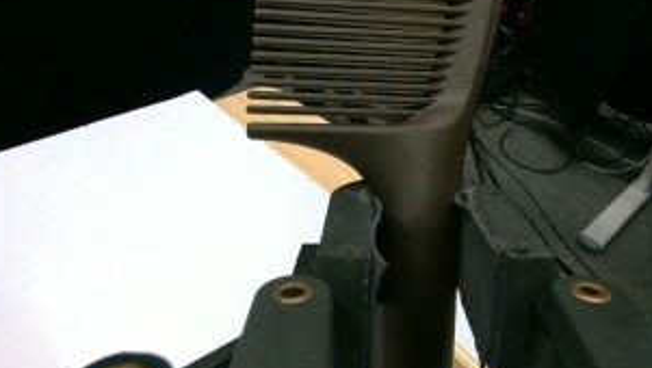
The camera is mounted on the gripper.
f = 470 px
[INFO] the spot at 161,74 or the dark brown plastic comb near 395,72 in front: The dark brown plastic comb near 395,72
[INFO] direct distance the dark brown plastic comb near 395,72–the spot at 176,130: 16.7 inches
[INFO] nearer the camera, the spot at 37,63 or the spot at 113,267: The spot at 113,267
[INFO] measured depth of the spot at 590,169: 60.9 inches
